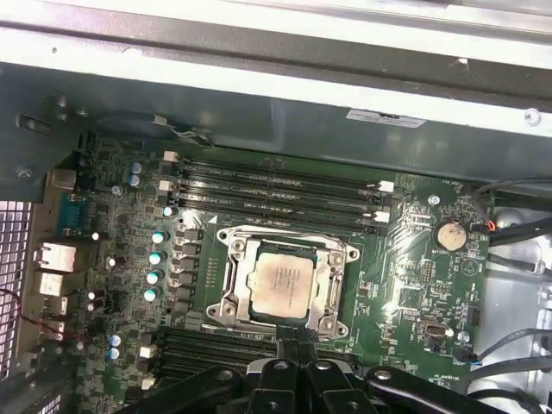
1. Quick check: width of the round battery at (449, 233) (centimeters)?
It measures about 2.4 centimeters.
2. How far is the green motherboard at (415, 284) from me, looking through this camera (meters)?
0.249 meters.
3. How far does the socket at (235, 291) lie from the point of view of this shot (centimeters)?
The camera is 24.6 centimeters from the socket at (235, 291).
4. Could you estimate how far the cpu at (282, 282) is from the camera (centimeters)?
About 24.3 centimeters from the camera.
